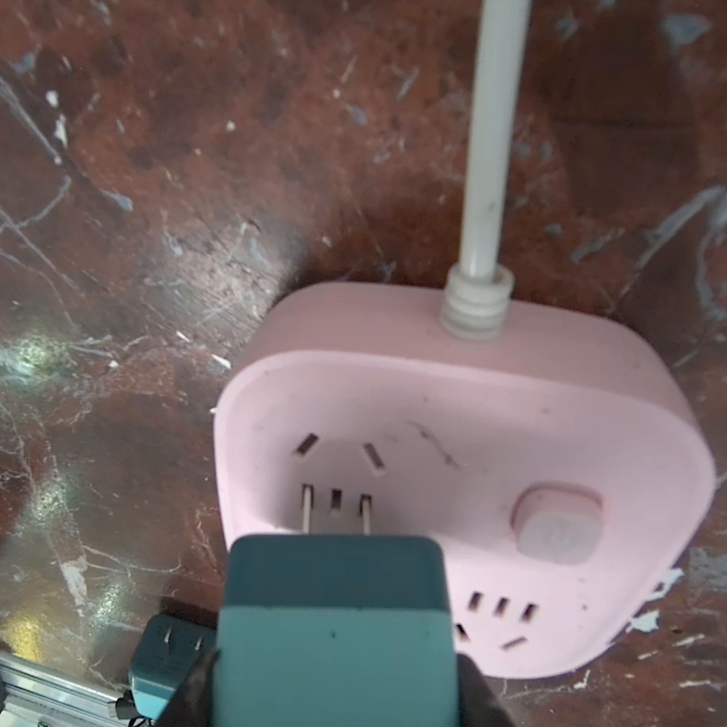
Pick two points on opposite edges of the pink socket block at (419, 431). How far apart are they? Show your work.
Actual span: about 9.3 cm
Edges: (249, 344), (674, 561)
Apparent span = sqrt((674 - 249)^2 + (561 - 344)^2) = 477 px
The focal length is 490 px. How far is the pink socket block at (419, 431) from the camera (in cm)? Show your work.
Depth = focal length * actual span / apparent span = 490 * 9.3 / 477 = 9.6 cm
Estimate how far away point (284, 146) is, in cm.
9.6
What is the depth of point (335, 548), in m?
0.091
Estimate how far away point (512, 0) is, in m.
0.070
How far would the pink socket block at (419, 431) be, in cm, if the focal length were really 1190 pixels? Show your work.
Depth = focal length * actual span / apparent span = 1190 * 9.3 / 477 = 23.2 cm
